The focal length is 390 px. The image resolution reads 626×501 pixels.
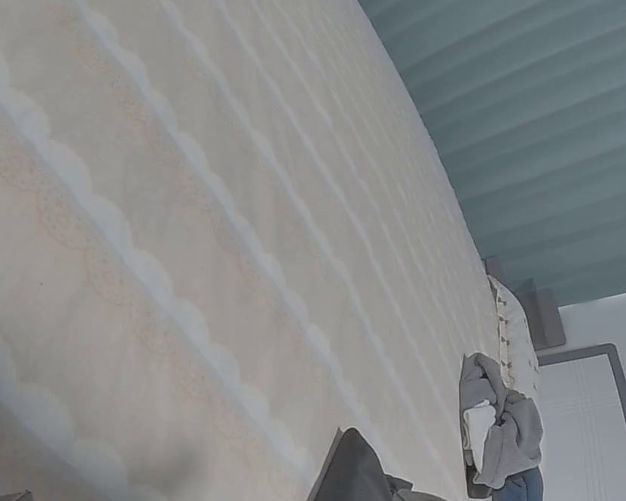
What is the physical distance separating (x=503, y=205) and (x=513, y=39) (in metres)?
0.64

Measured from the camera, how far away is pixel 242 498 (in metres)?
0.16

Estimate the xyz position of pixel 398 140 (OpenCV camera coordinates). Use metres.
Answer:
(0.158, -0.200, 0.729)

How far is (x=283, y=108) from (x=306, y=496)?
0.971 ft

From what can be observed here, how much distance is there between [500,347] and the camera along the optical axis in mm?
1225

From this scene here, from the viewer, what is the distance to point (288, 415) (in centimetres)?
21.2

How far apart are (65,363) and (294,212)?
7.95 inches

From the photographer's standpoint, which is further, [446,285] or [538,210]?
[538,210]

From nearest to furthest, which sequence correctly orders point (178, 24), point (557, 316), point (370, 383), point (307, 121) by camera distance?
1. point (178, 24)
2. point (370, 383)
3. point (307, 121)
4. point (557, 316)

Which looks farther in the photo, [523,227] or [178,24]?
[523,227]

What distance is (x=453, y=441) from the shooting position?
20.36 inches

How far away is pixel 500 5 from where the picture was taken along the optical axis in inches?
47.90

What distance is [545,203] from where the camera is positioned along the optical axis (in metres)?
1.57

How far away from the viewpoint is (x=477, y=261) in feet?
4.41

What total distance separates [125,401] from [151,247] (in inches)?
2.75

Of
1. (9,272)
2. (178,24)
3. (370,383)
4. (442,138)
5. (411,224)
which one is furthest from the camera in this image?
(442,138)

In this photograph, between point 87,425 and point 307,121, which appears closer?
point 87,425

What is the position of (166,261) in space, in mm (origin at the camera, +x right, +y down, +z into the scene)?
(-66, 4, 170)

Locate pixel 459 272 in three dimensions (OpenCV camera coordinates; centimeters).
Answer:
(33.8, 4.3, 90.8)

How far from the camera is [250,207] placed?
24.2cm

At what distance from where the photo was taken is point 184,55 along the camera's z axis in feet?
0.77

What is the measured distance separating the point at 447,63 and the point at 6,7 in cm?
149.2

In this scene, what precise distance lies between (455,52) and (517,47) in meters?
0.22
